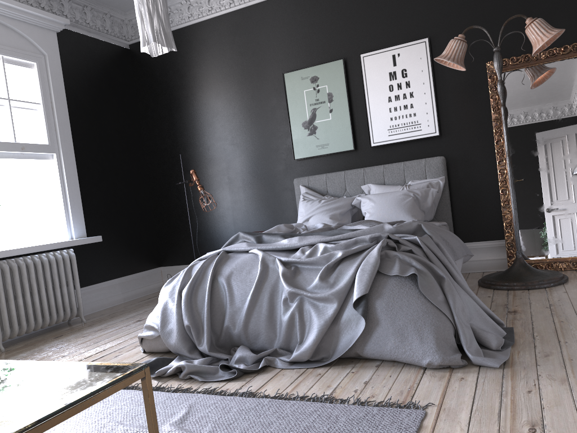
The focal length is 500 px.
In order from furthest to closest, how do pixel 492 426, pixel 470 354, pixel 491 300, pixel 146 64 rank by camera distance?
pixel 146 64, pixel 491 300, pixel 470 354, pixel 492 426

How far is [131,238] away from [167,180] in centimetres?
95

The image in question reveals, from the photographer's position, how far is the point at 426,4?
17.8 feet

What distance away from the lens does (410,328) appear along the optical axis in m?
2.84

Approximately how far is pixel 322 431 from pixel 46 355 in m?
2.99

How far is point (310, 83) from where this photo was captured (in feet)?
19.6

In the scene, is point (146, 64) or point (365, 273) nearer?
point (365, 273)

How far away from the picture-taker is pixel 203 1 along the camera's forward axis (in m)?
6.45

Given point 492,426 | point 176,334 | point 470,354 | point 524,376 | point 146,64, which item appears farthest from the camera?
point 146,64

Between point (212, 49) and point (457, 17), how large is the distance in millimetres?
3066

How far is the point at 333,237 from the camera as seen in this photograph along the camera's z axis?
3.56 meters

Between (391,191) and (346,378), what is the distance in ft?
9.77

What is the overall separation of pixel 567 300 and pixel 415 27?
3291 millimetres

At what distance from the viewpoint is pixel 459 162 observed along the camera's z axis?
17.8 feet

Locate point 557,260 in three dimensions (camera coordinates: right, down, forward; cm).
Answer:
(265, 34, 492)

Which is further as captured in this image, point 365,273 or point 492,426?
point 365,273

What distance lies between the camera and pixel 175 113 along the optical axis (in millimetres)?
6882

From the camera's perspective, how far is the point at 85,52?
635 cm

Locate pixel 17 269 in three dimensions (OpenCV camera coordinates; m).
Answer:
(-2.59, 0.41, 4.78)

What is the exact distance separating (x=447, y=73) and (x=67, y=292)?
4.69 m

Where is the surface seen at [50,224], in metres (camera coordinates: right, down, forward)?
(-2.81, -0.03, 5.92)

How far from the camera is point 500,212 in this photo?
5.31 m
